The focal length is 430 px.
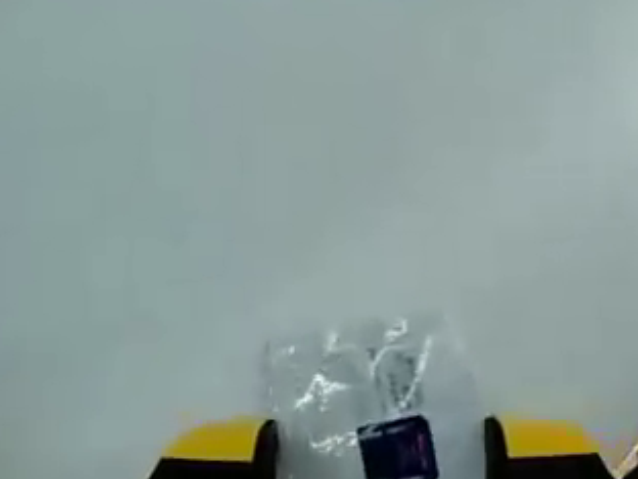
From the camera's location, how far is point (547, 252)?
0.462 ft

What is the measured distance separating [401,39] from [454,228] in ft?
0.37

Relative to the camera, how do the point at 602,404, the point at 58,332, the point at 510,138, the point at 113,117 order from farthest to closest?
the point at 113,117 > the point at 510,138 > the point at 58,332 > the point at 602,404

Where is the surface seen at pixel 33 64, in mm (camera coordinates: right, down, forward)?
(-210, -124, 245)

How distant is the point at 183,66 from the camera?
0.21 meters

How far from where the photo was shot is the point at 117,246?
0.532ft

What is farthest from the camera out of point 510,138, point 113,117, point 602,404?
point 113,117

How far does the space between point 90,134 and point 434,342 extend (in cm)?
18.8

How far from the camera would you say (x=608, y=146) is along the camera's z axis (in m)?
0.16

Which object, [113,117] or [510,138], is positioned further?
[113,117]

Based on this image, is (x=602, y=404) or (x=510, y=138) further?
(x=510, y=138)

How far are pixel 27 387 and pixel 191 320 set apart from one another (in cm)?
7.9

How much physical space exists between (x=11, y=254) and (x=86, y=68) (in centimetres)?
12.7

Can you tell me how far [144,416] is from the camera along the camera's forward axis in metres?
0.13

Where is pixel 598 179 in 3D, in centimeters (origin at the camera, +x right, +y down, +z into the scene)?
(11.6, -2.5, 15.3)

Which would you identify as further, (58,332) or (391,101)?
(391,101)

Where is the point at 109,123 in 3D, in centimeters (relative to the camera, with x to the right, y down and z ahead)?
(-10.8, -5.8, 19.8)

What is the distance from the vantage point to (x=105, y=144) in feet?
0.63

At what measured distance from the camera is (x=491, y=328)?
13.1cm

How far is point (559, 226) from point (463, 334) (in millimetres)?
58

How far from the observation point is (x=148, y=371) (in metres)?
0.14

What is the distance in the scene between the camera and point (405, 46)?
201 millimetres

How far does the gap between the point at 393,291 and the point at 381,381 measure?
0.03 m
